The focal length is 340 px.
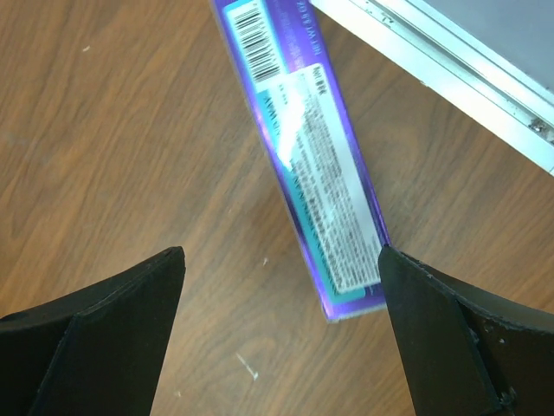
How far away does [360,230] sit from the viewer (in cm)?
18.3

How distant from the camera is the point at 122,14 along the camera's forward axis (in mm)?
218

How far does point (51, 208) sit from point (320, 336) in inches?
8.49

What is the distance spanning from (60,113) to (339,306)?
22.6cm

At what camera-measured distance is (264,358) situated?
0.813 ft

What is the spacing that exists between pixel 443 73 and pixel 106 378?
9.16 inches

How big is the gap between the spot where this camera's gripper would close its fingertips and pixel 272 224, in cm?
8.2

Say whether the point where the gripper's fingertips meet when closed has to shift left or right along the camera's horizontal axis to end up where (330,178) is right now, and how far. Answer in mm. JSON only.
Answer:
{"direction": "right", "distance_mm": 26}

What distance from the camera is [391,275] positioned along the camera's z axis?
0.137m

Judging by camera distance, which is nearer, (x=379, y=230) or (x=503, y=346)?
(x=503, y=346)

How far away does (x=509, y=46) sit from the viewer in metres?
0.208

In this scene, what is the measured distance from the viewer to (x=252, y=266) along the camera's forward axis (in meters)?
0.237

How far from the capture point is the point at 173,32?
0.217 metres

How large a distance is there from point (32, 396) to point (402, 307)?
109mm

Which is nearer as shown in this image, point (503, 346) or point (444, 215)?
point (503, 346)

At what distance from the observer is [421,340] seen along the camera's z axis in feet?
0.353

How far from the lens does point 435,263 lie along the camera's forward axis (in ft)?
0.735

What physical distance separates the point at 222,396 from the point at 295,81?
0.229 metres

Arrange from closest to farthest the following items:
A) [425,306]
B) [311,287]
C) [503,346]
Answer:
[503,346]
[425,306]
[311,287]

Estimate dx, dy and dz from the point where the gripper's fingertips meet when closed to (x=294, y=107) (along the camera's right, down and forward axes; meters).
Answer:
(0.007, -0.073, 0.026)

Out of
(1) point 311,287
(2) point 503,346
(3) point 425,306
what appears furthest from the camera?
(1) point 311,287

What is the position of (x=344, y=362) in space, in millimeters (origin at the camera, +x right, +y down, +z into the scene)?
(43, 107, 242)

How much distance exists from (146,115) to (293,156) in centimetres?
11.4

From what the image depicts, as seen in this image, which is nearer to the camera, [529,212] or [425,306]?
[425,306]

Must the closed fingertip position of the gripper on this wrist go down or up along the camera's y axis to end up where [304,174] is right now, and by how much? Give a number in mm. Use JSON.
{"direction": "up", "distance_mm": 38}

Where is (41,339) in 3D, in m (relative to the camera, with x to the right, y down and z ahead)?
(-0.046, 0.024, 0.063)

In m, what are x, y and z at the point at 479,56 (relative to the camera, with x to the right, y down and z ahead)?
(0.123, -0.098, 0.210)
